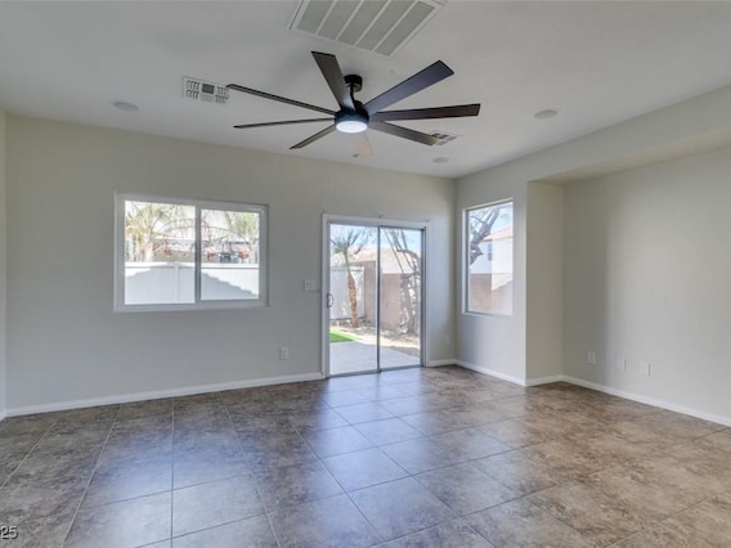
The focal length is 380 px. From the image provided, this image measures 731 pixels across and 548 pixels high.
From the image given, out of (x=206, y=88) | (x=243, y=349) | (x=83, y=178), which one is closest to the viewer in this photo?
(x=206, y=88)

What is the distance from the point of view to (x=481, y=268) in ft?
17.9

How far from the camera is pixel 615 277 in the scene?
14.3 ft

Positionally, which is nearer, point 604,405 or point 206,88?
point 206,88

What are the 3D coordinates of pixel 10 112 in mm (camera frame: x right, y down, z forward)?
(-3235, -1473, 3401)

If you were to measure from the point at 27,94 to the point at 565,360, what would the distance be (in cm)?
621

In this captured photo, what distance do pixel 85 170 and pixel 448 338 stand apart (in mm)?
4936

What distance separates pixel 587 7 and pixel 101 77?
328 centimetres

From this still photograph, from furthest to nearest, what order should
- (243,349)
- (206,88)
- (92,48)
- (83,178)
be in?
(243,349) > (83,178) > (206,88) > (92,48)

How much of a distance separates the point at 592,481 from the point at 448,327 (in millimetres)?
3322

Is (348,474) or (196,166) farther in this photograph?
(196,166)

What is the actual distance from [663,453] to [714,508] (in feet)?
2.36

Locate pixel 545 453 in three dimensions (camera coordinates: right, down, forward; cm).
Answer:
(134, 134, 289)

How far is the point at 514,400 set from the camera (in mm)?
4110

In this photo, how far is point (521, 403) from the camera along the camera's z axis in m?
4.02

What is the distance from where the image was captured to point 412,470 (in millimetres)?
2606

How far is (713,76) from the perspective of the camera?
9.35ft

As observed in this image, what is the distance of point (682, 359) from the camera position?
149 inches

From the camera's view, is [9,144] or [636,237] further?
[636,237]

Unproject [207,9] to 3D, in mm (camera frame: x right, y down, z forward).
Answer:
(-880, -1475, 2106)

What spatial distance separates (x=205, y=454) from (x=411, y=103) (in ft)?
10.6

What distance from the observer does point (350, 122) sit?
2.61 m

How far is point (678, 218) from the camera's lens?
383 cm
